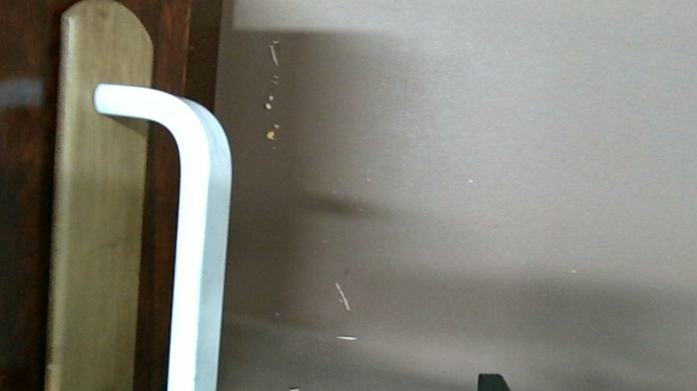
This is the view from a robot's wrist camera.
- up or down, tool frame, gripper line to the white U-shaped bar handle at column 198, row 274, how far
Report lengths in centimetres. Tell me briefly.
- 5.1 cm up in the tool frame.
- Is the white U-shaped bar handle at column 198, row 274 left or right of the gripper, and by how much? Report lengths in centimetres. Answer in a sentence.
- It comes to 3.1 cm to the left.
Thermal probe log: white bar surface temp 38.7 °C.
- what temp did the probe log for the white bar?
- The probe logged 38.7 °C for the white bar.
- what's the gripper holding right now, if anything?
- Nothing can be seen in the gripper's grasp.
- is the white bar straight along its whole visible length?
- No, it bends near the top.
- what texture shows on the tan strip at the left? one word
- Grain
